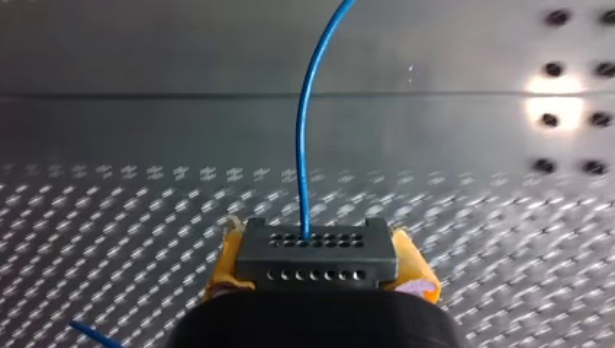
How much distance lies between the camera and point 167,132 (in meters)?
0.310

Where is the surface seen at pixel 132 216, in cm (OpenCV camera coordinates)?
(-13.3, 2.3, 33.1)

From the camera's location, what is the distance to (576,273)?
295 millimetres

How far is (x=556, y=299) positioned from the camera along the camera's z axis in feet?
0.988

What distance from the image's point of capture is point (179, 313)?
0.345 metres

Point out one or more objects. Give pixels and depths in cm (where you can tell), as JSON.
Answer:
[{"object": "grey connector block", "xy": [316, 244], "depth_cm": 11.9}, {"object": "blue cable", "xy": [300, 145]}]

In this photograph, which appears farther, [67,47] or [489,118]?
[67,47]

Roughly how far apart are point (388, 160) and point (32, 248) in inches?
11.32

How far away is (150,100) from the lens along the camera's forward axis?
30.6cm

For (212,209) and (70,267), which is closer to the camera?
(212,209)

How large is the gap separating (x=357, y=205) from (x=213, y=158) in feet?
0.351

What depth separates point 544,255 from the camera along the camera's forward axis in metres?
0.295

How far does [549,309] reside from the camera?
304 millimetres

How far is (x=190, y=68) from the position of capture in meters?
0.297

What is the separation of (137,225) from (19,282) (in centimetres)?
12.2

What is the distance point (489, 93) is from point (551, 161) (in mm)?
60

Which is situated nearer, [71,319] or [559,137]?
[559,137]

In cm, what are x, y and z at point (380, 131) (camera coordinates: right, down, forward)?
(4.7, -3.6, 28.9)
